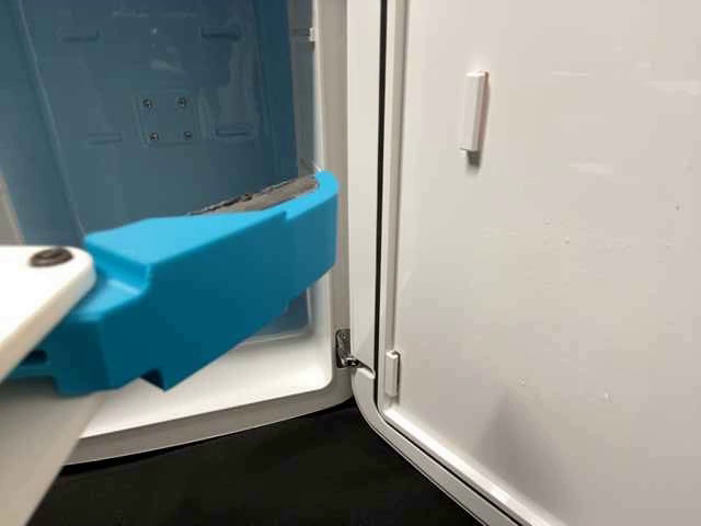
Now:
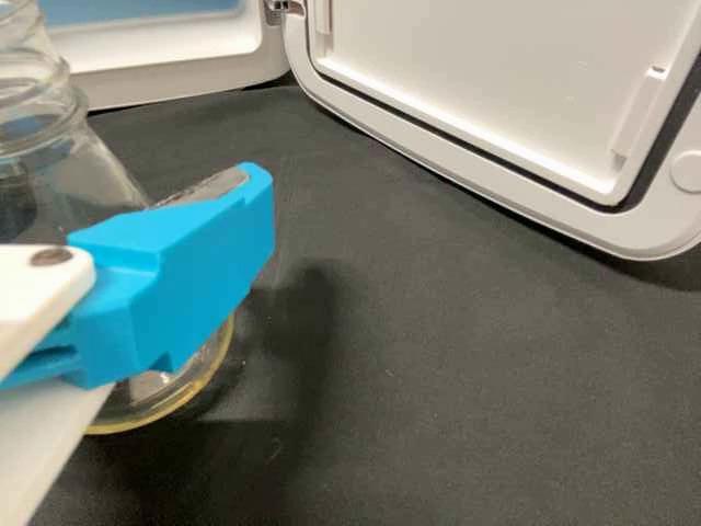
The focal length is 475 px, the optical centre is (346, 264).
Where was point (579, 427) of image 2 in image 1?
out of view
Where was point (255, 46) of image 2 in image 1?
[325, 383]
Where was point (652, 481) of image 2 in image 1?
out of view
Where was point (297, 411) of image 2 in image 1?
out of view
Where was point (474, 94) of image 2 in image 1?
[545, 501]
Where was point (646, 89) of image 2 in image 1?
out of view
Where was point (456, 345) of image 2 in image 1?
out of view
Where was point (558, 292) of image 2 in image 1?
out of view
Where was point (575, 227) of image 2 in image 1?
out of view
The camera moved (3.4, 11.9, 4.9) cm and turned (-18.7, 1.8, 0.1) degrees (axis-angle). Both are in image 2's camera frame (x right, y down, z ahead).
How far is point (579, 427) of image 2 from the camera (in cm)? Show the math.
In image 1: out of view, so can't triangulate
Depth by eye ≈ 17.4 cm
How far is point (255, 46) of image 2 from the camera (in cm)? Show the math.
In image 1: (325, 383)
Lens distortion: small
Corrected for the turn = (325, 383) rotated by (18.7, -1.8, -0.1) degrees = (311, 226)
Disparity in y = 226 - 46 = 180 px
Pixels from centre = 226 - 264 = -38 px
Depth = (focal length · move down - pixels from centre · move ahead) / disparity = (475 · 11.9 - (-38) · 4.9) / 180 = (5652.5 - (-186.2)) / 180 = 5838.7 / 180 = 32.4 cm
